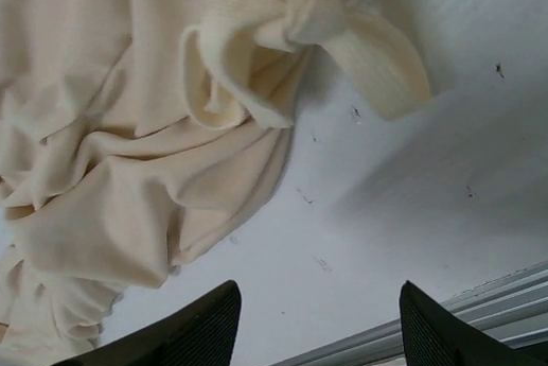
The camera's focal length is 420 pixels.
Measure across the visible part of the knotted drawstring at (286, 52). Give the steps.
Real span ~ 6.9 cm
Opposite edges: (180, 56), (413, 48)
Span in the image = sqrt((413 - 180)**2 + (56 - 48)**2) = 233 px
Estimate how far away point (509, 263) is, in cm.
18.7
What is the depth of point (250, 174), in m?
0.17
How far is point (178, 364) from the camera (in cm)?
9.0
